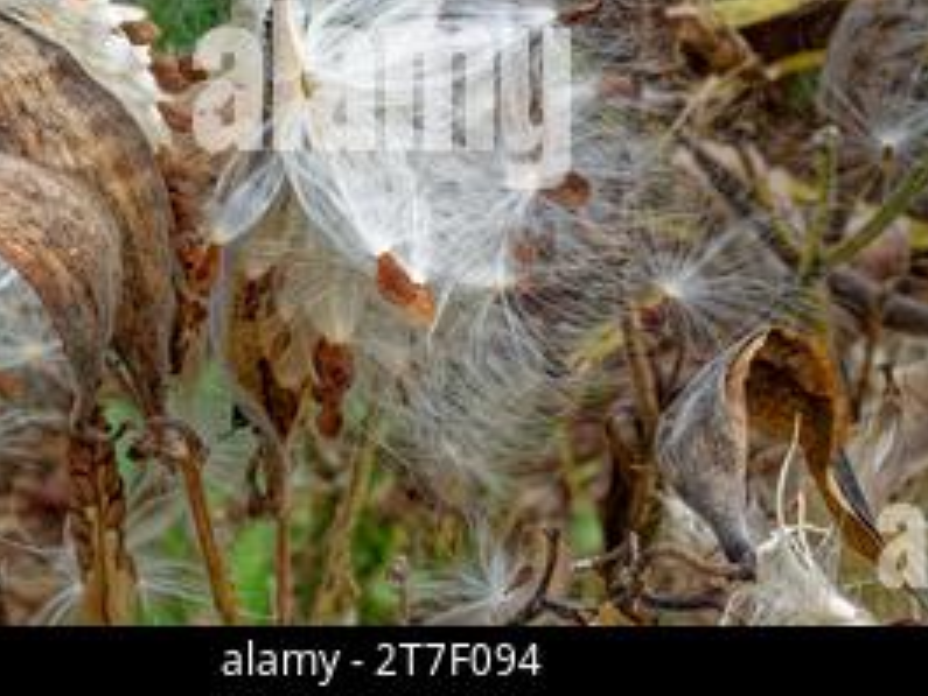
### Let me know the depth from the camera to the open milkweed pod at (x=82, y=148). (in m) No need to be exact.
~0.71m

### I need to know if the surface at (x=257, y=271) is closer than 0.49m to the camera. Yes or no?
no

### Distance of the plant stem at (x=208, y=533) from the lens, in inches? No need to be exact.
~30in

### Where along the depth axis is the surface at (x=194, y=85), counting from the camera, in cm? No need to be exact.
~73cm

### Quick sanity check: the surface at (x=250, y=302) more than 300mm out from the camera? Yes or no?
yes

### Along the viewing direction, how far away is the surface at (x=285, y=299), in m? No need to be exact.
~0.71m

